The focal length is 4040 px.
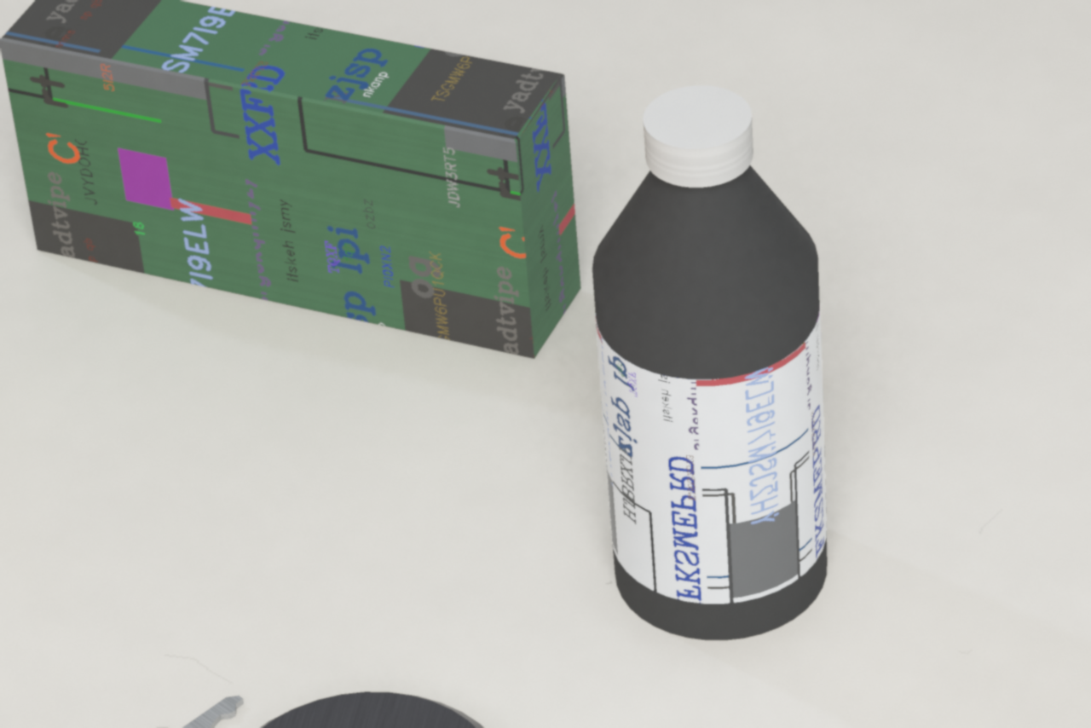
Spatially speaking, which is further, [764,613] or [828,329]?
[828,329]

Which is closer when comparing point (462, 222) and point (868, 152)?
point (462, 222)

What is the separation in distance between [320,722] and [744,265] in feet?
0.57

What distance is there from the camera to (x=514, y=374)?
1298mm

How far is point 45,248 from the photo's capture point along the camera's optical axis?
4.471ft

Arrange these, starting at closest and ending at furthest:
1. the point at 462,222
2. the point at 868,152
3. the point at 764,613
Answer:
the point at 764,613 → the point at 462,222 → the point at 868,152

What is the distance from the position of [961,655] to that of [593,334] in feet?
0.63

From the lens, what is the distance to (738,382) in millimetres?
1133

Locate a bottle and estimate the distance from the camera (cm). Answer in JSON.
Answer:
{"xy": [711, 383], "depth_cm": 113.2}

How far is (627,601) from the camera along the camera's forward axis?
1.21 m

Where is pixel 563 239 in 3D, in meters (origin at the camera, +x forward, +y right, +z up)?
(1.305, 0.006, 0.040)

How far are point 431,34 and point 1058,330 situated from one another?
10.96 inches

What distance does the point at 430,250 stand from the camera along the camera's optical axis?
1291 millimetres

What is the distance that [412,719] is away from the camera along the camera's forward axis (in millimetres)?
1127

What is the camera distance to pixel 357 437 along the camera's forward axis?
1.28 metres

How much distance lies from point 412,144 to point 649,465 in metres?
0.16

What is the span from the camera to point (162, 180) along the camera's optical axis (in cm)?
132.0

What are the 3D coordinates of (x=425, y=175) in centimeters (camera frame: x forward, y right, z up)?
(127.2, -3.8, 5.9)
